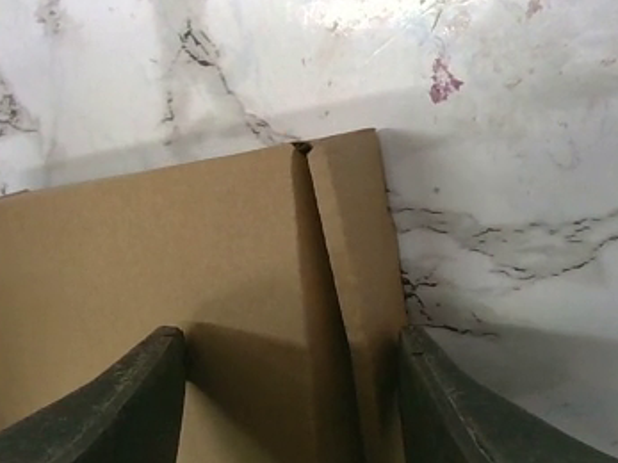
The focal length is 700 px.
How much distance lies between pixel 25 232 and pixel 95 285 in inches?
1.20

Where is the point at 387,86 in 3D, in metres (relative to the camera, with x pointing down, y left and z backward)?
(-0.031, -0.017, -0.150)

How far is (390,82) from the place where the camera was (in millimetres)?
150

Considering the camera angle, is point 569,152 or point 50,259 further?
point 50,259

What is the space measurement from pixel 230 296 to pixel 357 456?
42 mm

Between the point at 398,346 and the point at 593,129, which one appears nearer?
the point at 593,129

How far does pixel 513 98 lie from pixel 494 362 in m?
0.056

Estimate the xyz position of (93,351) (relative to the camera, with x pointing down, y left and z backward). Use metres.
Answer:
(0.029, 0.052, -0.168)

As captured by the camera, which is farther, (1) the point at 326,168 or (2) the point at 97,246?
(2) the point at 97,246

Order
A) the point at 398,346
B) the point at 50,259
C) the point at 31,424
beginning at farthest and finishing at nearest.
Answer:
the point at 50,259, the point at 398,346, the point at 31,424

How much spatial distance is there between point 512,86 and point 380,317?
5.2cm

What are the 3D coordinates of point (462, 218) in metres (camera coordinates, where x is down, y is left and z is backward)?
(-0.003, -0.032, -0.146)

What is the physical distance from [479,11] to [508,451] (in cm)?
8.8

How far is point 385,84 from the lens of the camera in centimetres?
15.0

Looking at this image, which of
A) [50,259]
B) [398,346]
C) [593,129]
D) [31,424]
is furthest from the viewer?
[50,259]

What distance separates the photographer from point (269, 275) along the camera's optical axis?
0.138 meters

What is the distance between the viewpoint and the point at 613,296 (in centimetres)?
13.1

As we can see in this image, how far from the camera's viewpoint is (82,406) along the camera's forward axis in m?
0.099

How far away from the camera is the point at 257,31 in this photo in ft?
0.550

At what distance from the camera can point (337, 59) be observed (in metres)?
0.156

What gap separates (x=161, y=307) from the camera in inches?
6.09

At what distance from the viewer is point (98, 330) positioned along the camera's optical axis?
0.167 metres

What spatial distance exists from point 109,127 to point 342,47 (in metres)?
0.084
